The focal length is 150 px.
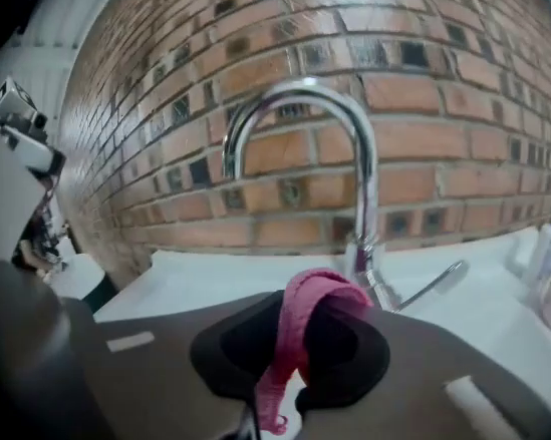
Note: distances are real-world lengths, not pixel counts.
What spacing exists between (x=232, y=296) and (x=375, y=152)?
0.264 metres

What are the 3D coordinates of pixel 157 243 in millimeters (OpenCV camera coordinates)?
(-335, 64, 378)

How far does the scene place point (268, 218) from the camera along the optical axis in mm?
248

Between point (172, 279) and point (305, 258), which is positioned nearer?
point (305, 258)

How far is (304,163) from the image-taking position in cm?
20.0

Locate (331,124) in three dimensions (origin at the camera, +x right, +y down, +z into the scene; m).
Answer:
(0.071, -0.126, 0.170)

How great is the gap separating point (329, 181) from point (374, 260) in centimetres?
11.9

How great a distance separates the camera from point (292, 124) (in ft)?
0.607

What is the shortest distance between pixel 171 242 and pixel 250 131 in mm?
357

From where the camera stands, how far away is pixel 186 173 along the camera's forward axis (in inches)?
10.41

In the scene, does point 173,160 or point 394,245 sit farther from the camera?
point 173,160

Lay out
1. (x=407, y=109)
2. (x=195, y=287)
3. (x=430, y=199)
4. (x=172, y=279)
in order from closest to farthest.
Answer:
(x=407, y=109)
(x=430, y=199)
(x=195, y=287)
(x=172, y=279)

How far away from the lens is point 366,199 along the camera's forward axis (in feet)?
0.422

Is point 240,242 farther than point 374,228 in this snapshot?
Yes

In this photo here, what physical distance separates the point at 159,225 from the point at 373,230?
1.472 ft

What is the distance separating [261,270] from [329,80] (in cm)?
30.0

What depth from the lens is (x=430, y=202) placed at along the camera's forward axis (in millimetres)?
160

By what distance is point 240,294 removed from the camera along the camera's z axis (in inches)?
8.79

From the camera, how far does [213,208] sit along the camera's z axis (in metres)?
0.273

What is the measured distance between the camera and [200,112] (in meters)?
0.214

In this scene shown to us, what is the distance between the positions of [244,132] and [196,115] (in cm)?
17.4

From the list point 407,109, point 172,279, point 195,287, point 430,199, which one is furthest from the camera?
point 172,279

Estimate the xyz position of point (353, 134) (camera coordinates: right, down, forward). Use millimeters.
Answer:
(66, -75, 111)
